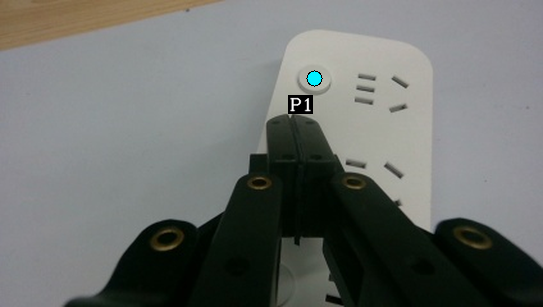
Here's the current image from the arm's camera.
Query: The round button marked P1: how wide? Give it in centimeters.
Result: 1.4 centimetres
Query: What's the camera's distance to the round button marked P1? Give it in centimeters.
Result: 12.1 centimetres
